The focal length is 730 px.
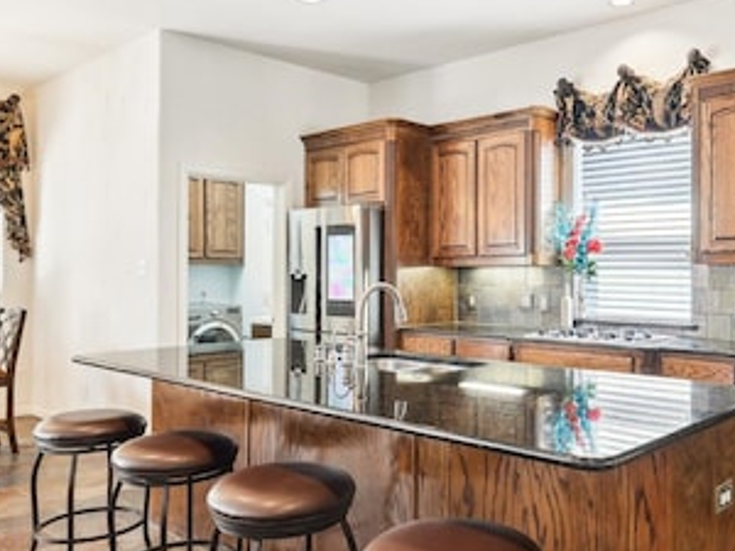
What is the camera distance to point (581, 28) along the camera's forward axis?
15.5 feet

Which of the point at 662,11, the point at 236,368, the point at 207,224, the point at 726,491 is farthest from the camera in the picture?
the point at 207,224

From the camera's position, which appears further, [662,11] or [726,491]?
[662,11]

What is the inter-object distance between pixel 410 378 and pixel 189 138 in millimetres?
3299

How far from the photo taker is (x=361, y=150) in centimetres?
544

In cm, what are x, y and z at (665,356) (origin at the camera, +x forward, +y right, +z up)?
(362, 157, -42)

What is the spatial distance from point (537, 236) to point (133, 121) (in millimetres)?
3006

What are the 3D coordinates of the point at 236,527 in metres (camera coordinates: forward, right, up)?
(2.11, -0.35, -0.70)

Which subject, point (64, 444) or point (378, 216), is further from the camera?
point (378, 216)

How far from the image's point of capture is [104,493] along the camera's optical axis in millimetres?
4468

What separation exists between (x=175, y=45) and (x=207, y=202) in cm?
183

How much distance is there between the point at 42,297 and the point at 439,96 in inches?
151

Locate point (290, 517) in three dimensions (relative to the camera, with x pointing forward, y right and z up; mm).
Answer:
(2072, -198, -671)

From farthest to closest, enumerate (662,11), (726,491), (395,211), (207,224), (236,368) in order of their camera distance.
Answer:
(207,224) > (395,211) > (662,11) > (236,368) > (726,491)

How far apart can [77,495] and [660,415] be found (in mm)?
3538

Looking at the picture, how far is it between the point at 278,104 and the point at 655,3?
115 inches

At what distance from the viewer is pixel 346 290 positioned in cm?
535

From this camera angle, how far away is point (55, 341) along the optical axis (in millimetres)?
6536

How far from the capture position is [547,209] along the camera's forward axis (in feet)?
15.8

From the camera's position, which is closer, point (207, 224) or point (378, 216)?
point (378, 216)

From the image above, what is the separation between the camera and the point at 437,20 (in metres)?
4.72

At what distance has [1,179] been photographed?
6784 millimetres

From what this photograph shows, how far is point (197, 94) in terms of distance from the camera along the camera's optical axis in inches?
212
